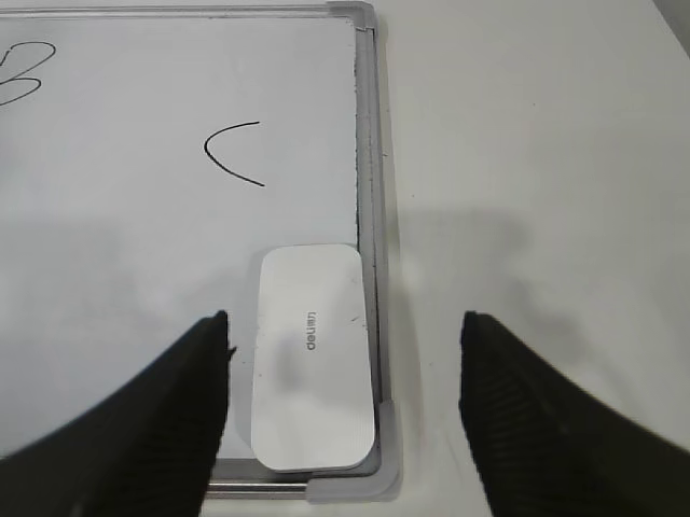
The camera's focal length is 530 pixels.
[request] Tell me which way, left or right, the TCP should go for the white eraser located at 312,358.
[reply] left
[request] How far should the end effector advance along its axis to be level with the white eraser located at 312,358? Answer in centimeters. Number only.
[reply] 12.9
